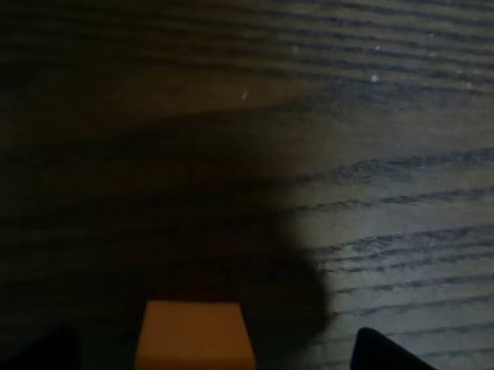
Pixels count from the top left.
Tell me the gap between the fingertips and the orange cube. (Unit: millimetres)
20
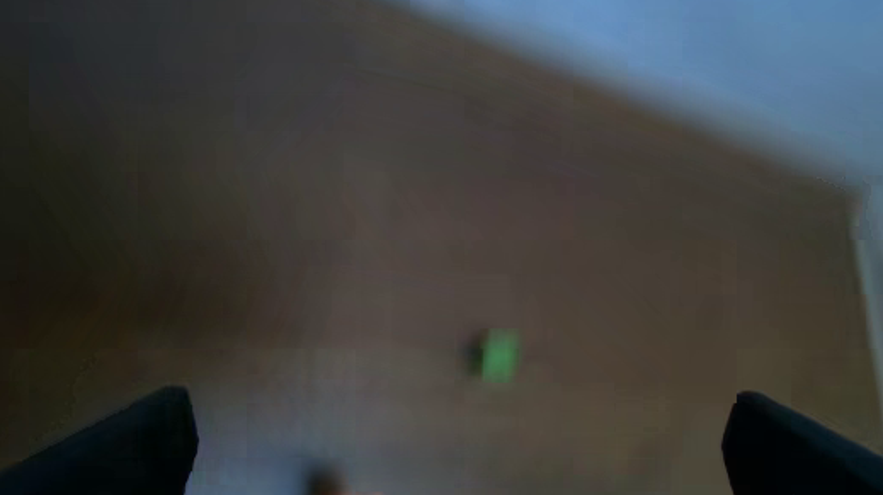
Tell me the gap between the fingertips and the green cube near (499, 358). (Unit: millimetres)
377
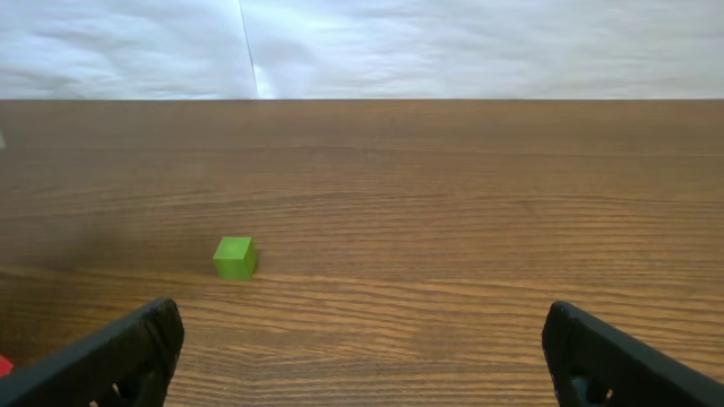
Tell me the gap between the fingertips and the green cube. (Unit: millimetres)
240
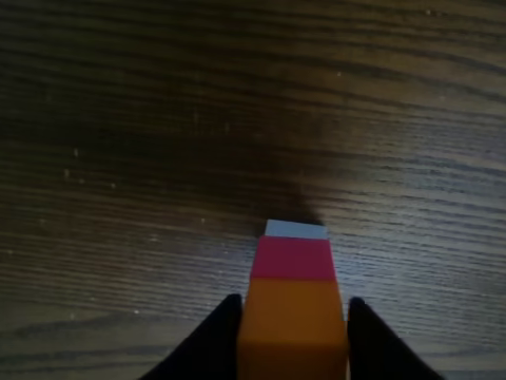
Tell me the gap between the fingertips and the red cube near (292, 259). (Unit: millimetres)
24
